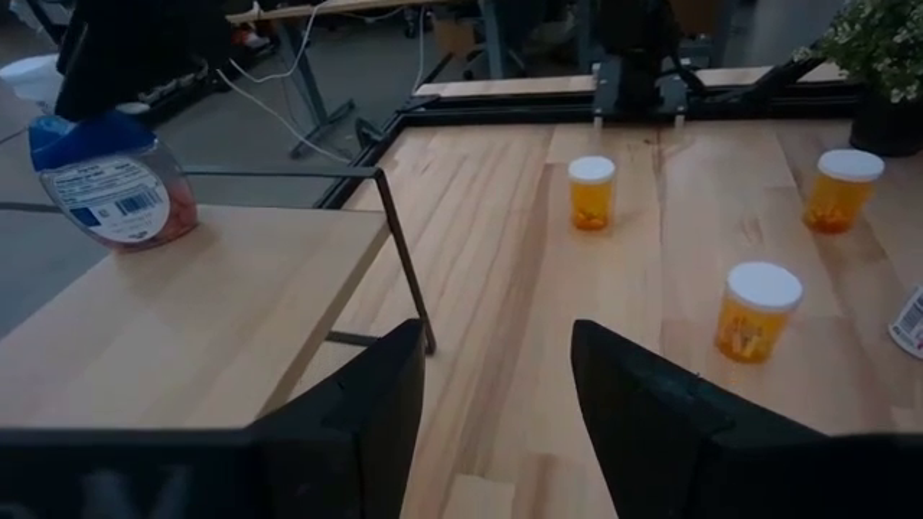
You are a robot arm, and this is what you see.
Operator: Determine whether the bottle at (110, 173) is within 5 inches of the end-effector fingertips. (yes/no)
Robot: no
